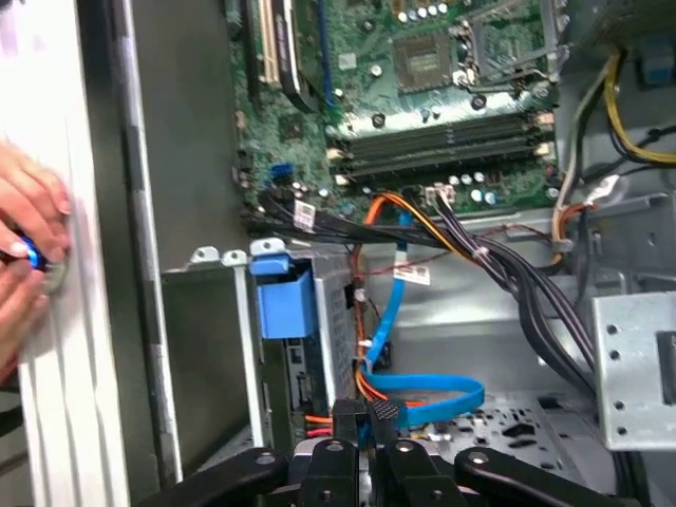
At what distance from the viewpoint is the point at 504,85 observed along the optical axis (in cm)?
30.4

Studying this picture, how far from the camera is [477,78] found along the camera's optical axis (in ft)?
1.002

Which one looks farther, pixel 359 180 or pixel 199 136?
pixel 359 180

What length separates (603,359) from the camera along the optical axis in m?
0.164

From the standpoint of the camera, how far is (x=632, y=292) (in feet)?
0.674

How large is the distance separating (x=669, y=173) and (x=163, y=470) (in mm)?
366

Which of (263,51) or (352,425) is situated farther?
(263,51)

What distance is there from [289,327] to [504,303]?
0.649ft

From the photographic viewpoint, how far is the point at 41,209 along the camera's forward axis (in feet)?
1.303

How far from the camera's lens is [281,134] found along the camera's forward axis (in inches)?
13.64

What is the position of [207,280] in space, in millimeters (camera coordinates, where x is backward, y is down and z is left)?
(-291, 15, 89)

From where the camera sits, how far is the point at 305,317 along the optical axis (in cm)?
20.1

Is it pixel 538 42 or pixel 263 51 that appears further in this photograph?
pixel 263 51

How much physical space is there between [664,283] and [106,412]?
46.8 cm

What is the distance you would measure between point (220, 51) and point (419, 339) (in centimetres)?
28.6

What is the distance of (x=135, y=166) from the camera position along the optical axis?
205 mm

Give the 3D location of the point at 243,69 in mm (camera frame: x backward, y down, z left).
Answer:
(-353, -160, 78)
